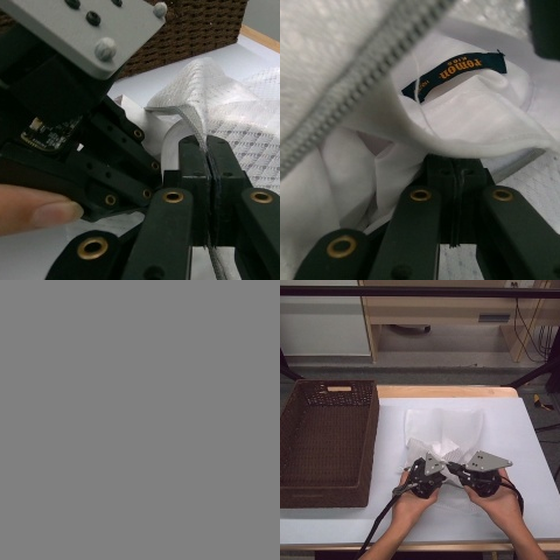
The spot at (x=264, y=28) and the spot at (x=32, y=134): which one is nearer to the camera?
The spot at (x=32, y=134).
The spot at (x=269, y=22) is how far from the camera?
Approximately 1310 millimetres.
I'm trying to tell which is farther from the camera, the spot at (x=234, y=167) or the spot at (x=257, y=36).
The spot at (x=257, y=36).
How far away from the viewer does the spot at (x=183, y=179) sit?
Approximately 93 millimetres.
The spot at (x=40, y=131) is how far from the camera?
Approximately 91 millimetres.
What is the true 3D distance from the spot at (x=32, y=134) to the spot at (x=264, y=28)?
Approximately 1589 millimetres.
